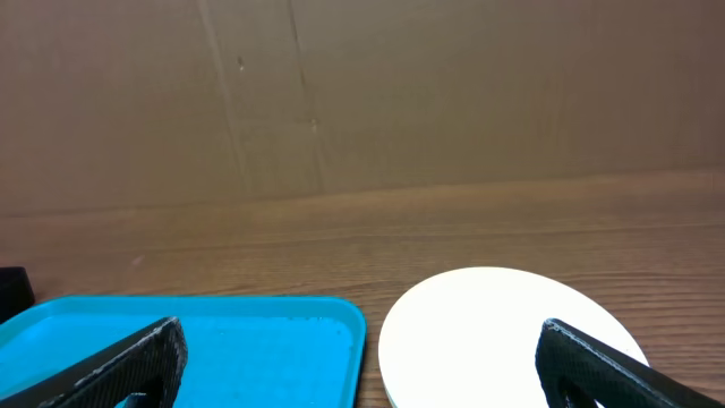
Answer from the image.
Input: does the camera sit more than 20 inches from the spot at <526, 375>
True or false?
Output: False.
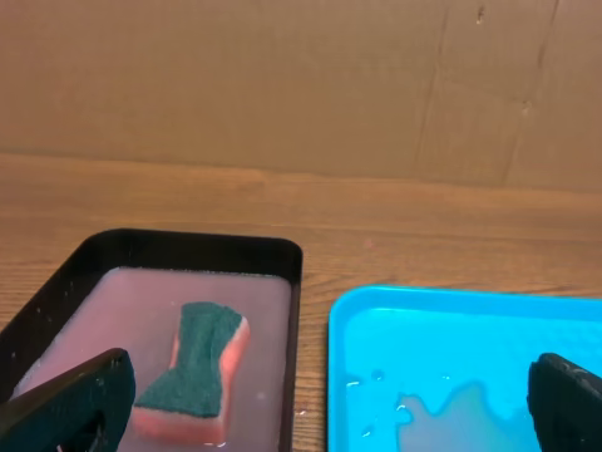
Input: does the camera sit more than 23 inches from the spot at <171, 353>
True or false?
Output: False.
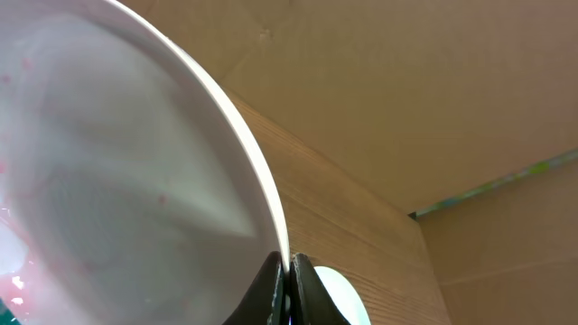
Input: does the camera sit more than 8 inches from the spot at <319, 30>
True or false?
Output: True.
